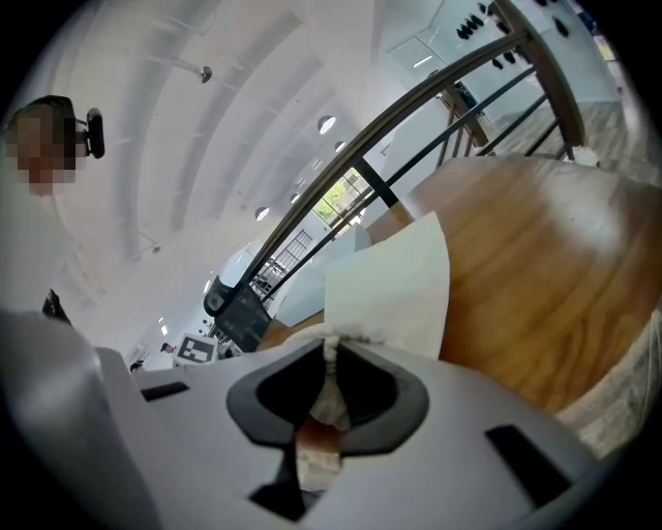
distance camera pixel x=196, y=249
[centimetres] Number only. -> 345.8
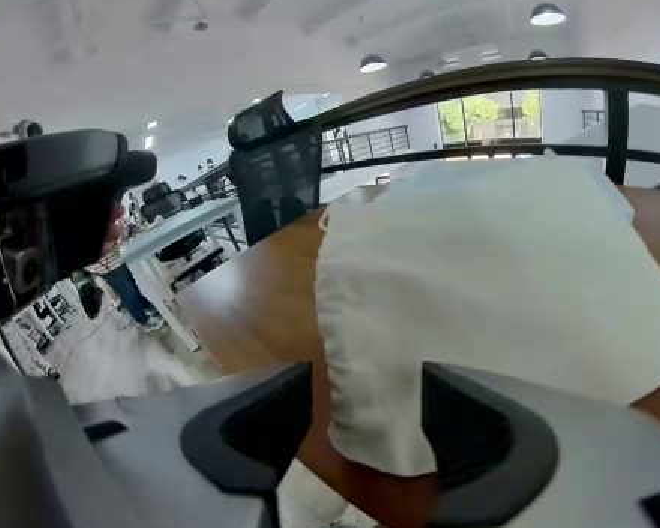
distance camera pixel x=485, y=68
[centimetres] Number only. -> 37.0
